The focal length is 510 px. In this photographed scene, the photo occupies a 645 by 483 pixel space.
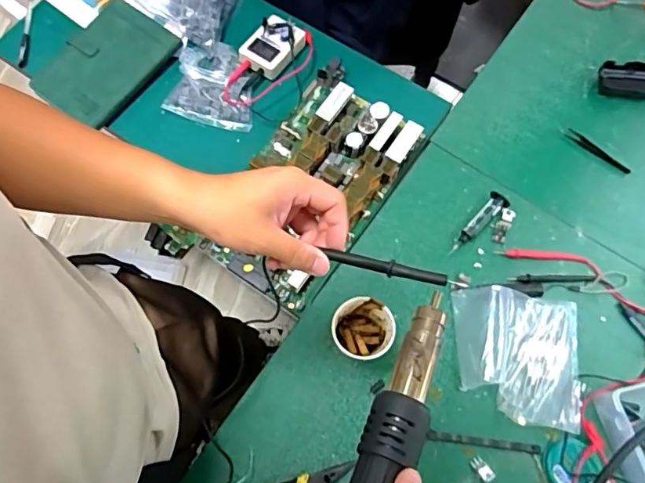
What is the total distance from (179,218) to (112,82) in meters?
0.53

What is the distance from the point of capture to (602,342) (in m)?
0.71

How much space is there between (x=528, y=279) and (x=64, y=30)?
0.83 metres

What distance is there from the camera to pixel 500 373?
2.200 ft

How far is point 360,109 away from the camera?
2.671ft

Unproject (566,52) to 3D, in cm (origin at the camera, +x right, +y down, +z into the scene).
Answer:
(39.0, -30.4, 86.7)

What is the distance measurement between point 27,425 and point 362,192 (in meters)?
0.54

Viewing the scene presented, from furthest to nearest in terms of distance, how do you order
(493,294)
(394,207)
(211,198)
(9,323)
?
1. (394,207)
2. (493,294)
3. (211,198)
4. (9,323)

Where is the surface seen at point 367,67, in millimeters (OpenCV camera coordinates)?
(72, -285, 852)

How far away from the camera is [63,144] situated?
0.39m

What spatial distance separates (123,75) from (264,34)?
0.781ft

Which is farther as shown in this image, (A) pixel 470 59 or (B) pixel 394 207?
(A) pixel 470 59

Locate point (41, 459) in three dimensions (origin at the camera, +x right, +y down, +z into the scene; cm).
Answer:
(-16.5, 12.9, 29.0)

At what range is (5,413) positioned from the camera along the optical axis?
0.26m

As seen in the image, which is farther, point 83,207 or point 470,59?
point 470,59

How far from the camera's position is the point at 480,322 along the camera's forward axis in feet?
2.28

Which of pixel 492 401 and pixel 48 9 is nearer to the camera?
pixel 492 401

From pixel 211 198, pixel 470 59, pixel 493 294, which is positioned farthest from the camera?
pixel 470 59

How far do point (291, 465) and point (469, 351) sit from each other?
271 millimetres

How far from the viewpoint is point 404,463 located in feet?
0.99

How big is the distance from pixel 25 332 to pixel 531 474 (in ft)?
2.00

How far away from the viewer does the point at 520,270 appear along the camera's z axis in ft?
2.41

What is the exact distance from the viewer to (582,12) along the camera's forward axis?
909 millimetres
